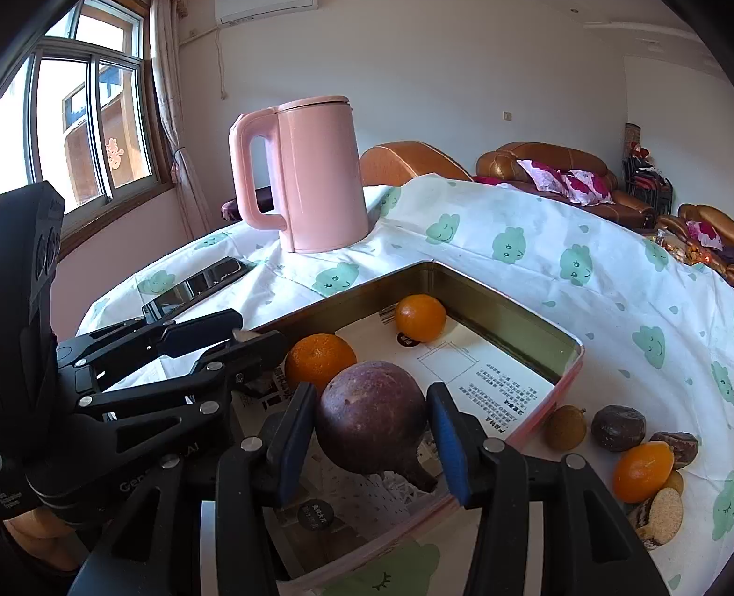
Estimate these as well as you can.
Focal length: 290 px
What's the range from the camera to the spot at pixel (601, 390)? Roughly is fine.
approximately 0.15 m
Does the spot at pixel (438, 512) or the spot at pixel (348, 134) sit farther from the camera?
the spot at pixel (348, 134)
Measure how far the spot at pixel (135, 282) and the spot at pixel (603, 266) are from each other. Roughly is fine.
approximately 0.65 m
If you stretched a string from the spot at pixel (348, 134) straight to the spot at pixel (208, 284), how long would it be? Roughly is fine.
approximately 0.27 m
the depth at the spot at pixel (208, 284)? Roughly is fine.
approximately 0.33 m
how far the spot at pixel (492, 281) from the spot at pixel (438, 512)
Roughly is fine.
approximately 0.25 m
